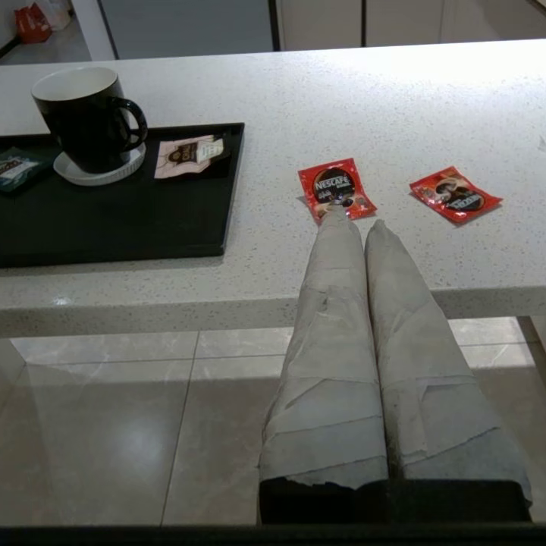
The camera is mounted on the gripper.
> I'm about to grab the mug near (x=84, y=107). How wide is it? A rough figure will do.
86 mm
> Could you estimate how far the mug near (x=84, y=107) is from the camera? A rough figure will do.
505 mm
